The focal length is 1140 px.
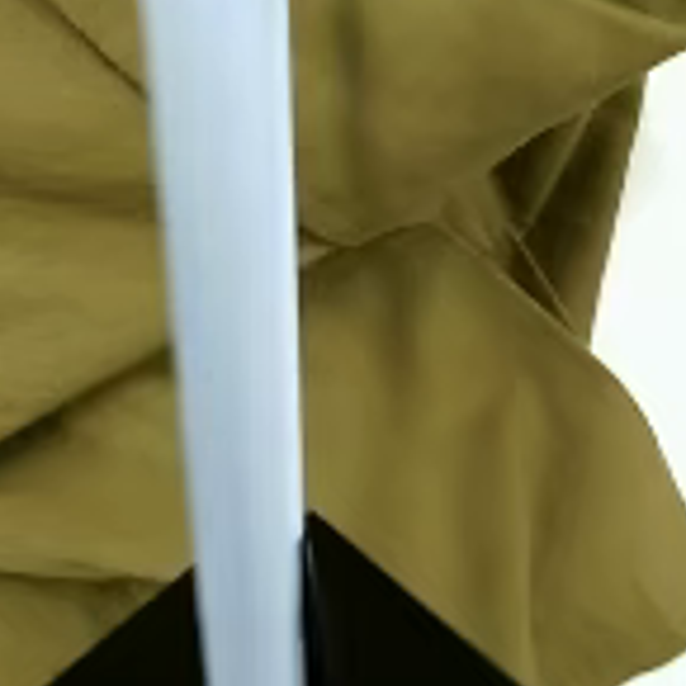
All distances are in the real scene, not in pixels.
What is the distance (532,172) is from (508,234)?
0.02m

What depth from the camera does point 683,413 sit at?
0.36m

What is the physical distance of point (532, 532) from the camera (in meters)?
0.33

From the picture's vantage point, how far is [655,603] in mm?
345

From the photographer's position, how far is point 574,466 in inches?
13.09

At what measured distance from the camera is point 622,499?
1.106 feet

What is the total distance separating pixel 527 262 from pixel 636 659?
0.414ft

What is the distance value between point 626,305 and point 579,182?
0.04m

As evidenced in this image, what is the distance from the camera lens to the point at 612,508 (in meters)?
0.34

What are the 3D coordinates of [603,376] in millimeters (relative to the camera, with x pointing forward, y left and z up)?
(332, -74, -10)

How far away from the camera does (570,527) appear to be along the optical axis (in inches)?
13.11

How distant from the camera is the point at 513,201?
1.077ft

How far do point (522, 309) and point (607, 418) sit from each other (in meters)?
0.04

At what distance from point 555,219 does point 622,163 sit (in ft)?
0.09

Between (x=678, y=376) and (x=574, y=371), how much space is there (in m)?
0.05

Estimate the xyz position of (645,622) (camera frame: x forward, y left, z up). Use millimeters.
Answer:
(345, -91, -84)

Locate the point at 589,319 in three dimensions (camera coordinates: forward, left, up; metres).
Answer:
(0.344, -0.073, 0.007)

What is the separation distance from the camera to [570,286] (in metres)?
0.34
